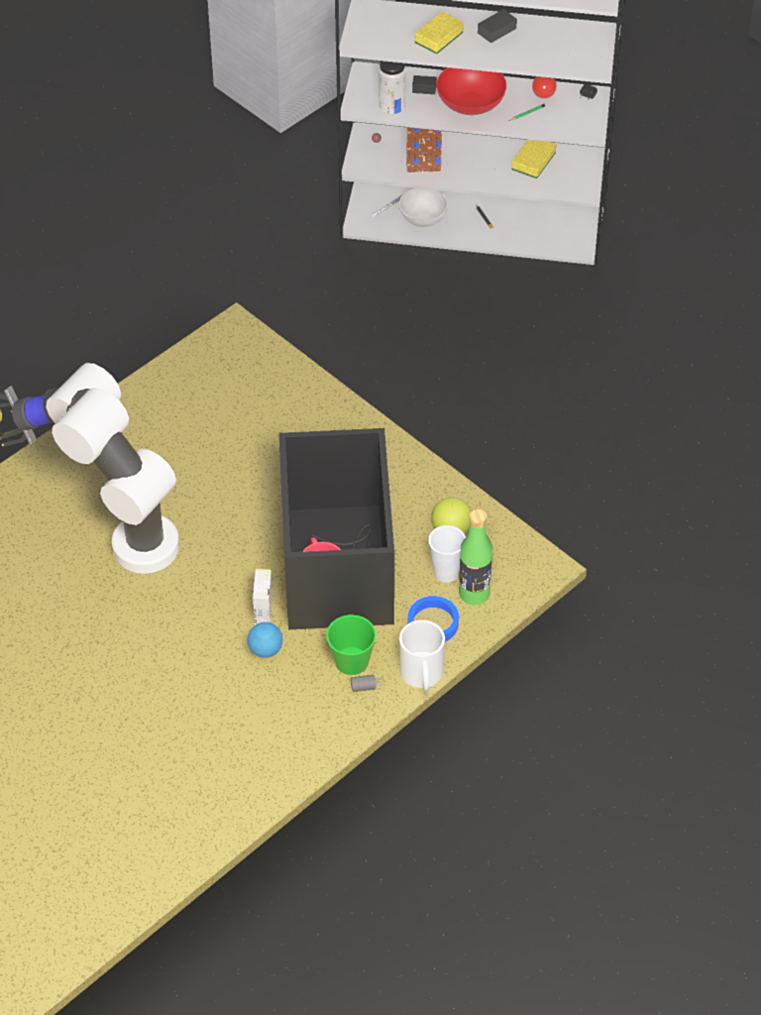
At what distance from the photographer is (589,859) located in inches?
195.30

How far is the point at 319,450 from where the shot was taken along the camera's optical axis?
4.524m

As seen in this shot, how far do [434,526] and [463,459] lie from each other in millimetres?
1078

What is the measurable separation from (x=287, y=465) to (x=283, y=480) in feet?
0.438

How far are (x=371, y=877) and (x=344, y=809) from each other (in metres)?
0.175

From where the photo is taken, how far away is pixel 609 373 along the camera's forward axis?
5.829 metres

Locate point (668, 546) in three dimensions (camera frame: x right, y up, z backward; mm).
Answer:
(663, -90, -5487)

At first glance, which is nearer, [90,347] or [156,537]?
[156,537]

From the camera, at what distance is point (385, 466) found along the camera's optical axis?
444.3 cm

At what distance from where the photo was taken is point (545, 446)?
223.62 inches

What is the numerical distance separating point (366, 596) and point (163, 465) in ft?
1.474

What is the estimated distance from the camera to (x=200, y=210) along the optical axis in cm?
619.5

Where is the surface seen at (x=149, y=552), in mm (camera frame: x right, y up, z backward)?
(-442, -86, -4550)

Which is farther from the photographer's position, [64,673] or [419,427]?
[419,427]

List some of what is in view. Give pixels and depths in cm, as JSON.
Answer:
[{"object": "cup", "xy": [351, 643], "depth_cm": 444.0}]

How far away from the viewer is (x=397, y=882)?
193.99 inches

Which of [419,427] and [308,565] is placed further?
[419,427]

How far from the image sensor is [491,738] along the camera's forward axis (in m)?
5.152
